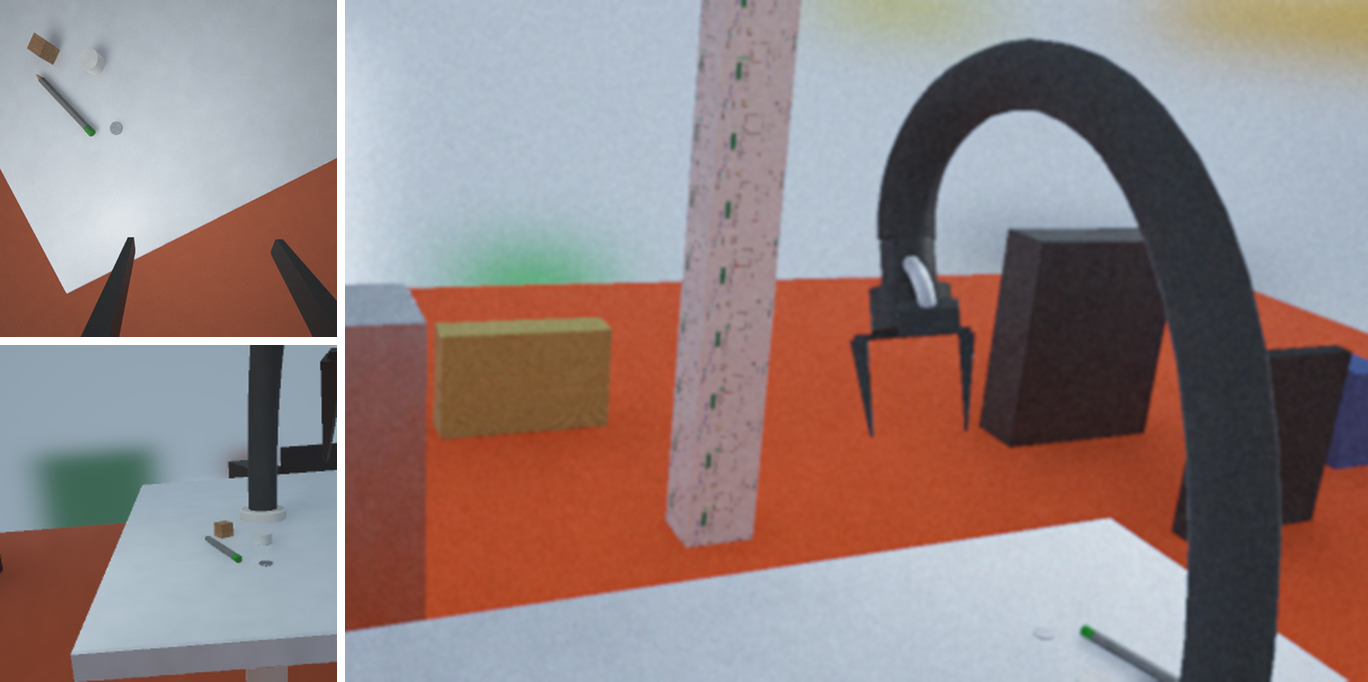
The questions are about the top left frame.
Gripper-view vertical move to the coin at <116, 128>: up
the pencil fingertip range: 26.3 cm
L/R of the block w.r.t. gripper: left
the coin at <116, 128> lateral side vs the fingertips: left
the block vertical displacement from end effector boresight, wrist camera: 11.7 cm up
